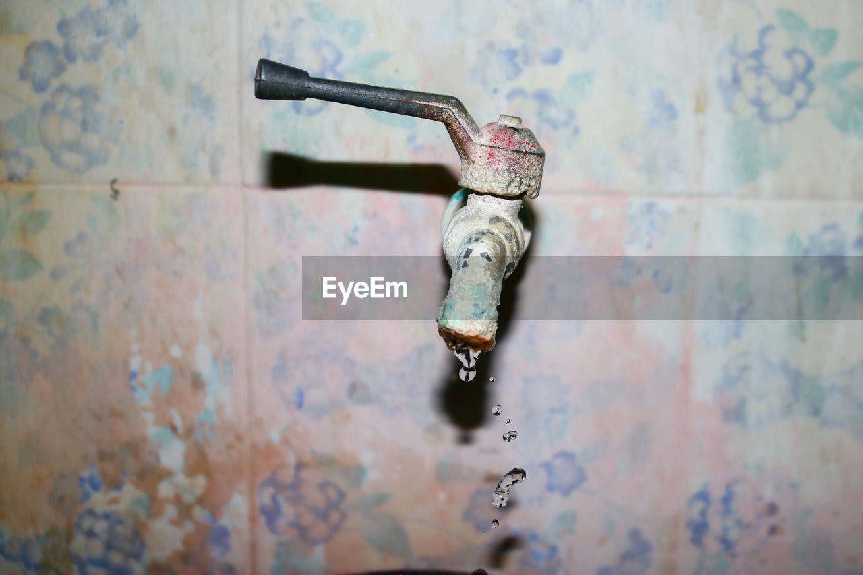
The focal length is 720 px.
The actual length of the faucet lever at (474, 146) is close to 10.3 cm.
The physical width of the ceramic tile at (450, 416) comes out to 19.5 cm.
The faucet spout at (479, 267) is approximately 2.0 cm in width.
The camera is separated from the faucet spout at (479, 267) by 21.6 cm.
